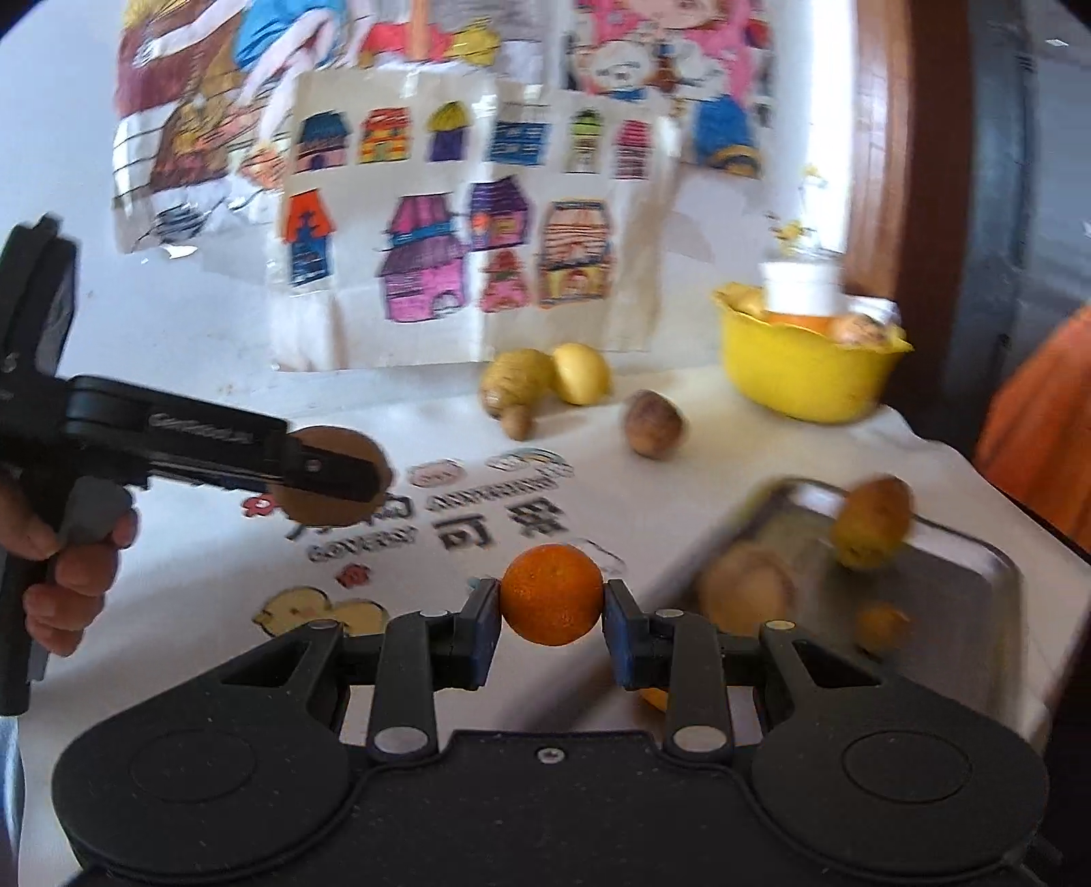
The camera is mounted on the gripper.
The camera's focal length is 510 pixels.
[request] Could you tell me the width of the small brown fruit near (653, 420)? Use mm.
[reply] About 45 millimetres.
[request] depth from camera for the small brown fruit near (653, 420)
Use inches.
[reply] Around 14.2 inches.
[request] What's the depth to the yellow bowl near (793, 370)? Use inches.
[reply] That's 16.1 inches.
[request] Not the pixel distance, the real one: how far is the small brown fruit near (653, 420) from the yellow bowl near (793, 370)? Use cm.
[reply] It comes to 15.7 centimetres.
